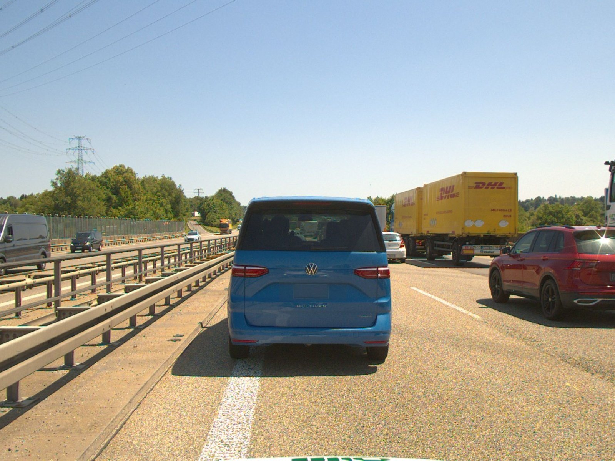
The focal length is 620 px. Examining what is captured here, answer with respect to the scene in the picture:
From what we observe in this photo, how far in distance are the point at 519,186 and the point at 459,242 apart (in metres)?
3.53

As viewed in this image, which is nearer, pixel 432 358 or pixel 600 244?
pixel 432 358

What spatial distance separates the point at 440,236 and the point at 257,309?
2815cm

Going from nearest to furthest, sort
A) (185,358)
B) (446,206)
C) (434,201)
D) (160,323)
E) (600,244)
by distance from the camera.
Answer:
(185,358), (160,323), (600,244), (446,206), (434,201)

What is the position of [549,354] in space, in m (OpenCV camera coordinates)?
(3.07, 1.49, 7.89)

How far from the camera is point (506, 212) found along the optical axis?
27.7m

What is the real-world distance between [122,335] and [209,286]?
7.28 m

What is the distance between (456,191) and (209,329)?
21.1m

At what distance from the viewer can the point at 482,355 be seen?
7.74m

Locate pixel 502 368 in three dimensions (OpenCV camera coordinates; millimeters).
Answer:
(2204, 1493, 7028)

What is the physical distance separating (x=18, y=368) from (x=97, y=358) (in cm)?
275

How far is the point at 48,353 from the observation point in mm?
4795

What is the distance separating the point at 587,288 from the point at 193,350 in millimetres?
6598

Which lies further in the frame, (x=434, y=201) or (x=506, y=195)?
(x=434, y=201)

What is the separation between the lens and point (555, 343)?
8.70 m

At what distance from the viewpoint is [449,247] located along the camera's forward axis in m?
33.2

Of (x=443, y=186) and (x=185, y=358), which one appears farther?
(x=443, y=186)

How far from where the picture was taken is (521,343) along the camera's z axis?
8.56 meters

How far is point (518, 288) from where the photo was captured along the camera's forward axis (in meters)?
12.5

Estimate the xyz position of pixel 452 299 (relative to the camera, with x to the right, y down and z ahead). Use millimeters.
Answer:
(3337, 1502, 14270)

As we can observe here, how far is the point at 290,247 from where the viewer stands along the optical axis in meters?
6.69

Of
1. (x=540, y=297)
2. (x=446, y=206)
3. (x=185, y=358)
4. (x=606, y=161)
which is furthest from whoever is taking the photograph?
(x=446, y=206)

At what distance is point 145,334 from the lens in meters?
8.52
